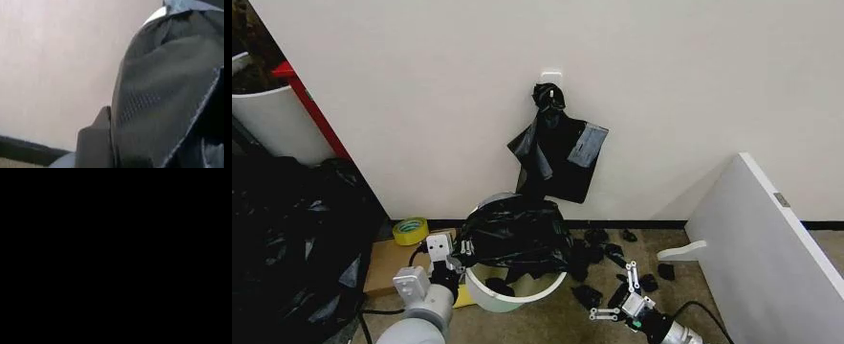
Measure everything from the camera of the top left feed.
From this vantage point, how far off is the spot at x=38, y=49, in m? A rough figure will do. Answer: 0.40 meters.
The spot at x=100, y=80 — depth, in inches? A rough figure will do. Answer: 17 inches.
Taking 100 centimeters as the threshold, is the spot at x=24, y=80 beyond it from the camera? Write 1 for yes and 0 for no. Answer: 0
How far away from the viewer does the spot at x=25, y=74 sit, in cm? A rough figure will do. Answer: 43 centimeters.
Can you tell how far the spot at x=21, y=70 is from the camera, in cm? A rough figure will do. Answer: 42 centimeters.
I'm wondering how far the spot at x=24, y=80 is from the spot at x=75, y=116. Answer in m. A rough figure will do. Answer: 0.11 meters.
